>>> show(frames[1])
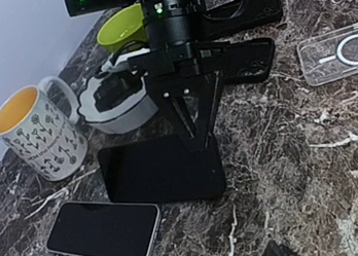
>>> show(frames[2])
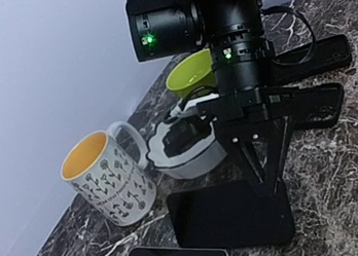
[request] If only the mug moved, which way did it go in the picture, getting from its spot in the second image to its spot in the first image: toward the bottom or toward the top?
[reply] toward the top
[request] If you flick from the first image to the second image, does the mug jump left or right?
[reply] right
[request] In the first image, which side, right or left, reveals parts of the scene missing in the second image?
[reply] right
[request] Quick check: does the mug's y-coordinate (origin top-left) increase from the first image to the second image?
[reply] yes
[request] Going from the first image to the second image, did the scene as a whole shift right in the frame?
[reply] yes
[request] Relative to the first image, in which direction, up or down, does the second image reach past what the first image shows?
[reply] up
